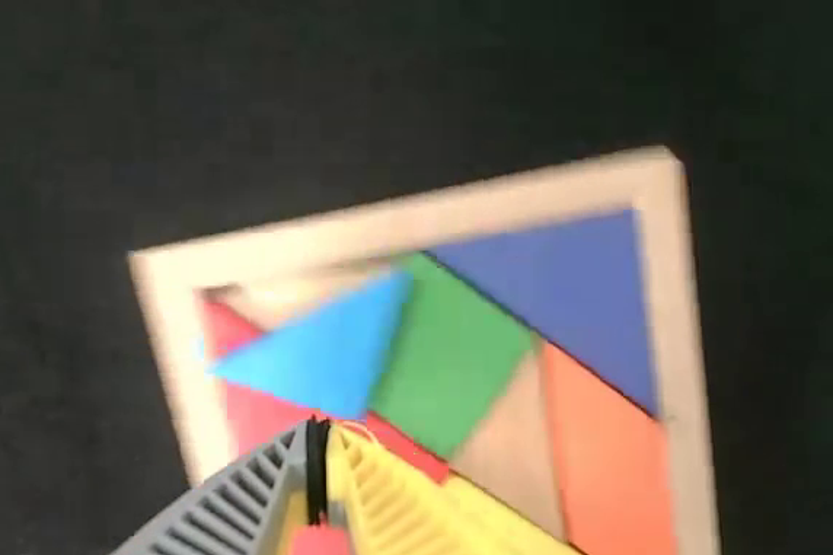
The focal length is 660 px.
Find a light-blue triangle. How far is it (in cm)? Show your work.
Pixel: (316, 357)
Edge pixels: (306, 314), (358, 416)
Apparent size = sqrt((358 - 306)**2 + (416 - 314)**2) = 114 px
Physical size ~ 2.7 cm
Depth = focal length * physical size / apparent size = 660 * 2.7 / 114 = 15.6 cm
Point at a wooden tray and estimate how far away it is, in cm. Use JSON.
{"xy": [404, 235], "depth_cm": 14.9}
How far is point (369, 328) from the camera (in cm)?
15.1
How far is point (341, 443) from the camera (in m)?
0.12
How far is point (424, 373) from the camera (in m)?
0.15
